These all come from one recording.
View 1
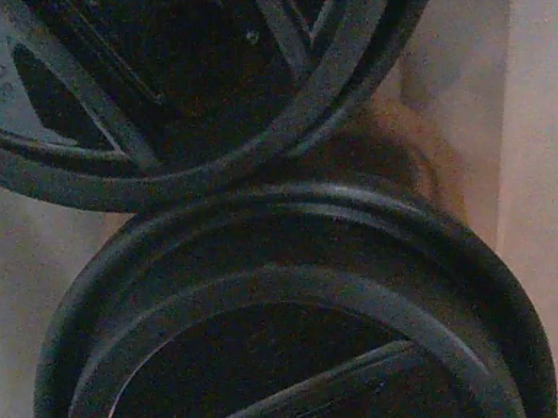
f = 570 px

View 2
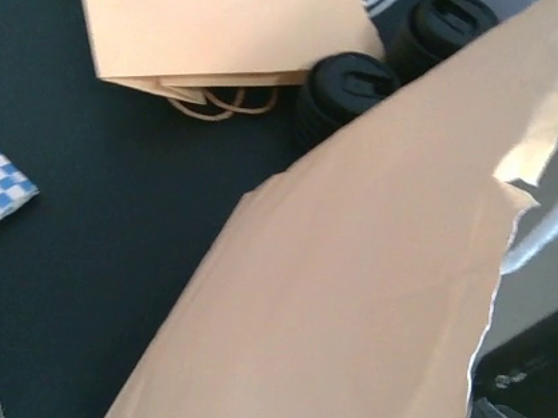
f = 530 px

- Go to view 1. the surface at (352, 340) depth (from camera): 7.6 centimetres
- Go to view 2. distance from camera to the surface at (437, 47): 45.8 centimetres
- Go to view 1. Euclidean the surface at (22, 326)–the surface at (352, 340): 11.1 centimetres
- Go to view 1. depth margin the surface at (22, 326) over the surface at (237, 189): 6.5 centimetres
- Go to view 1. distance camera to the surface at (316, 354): 7.7 centimetres
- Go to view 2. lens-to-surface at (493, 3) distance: 65.1 centimetres
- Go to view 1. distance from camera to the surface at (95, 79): 8.1 centimetres
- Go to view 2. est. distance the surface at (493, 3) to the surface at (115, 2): 44.1 centimetres
